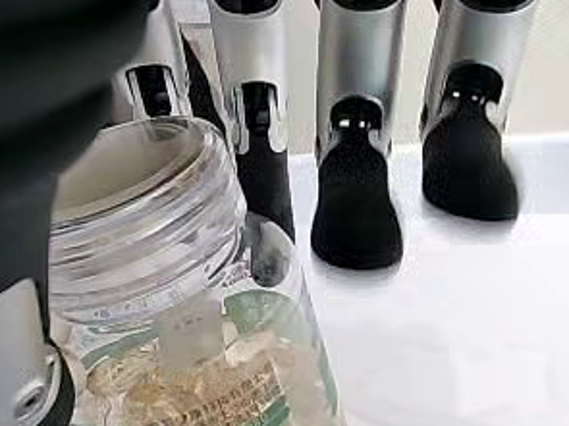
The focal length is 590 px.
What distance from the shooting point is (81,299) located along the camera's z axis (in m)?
0.076

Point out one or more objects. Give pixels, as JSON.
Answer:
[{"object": "clear medicine bottle", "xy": [215, 413]}]

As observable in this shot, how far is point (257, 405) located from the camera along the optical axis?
0.084 meters

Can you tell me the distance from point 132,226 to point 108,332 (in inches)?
0.60

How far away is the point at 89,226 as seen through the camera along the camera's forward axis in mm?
73

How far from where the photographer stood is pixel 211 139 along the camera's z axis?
0.274 feet

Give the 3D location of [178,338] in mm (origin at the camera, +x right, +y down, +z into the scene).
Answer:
(-14, 17, 79)

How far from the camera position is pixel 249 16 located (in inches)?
3.93

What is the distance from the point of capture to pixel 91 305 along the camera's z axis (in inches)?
3.00

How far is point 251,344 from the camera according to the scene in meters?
0.083

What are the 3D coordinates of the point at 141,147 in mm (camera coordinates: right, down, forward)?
(-20, -9, 85)

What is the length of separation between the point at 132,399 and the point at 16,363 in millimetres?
27

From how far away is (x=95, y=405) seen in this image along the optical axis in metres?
0.079
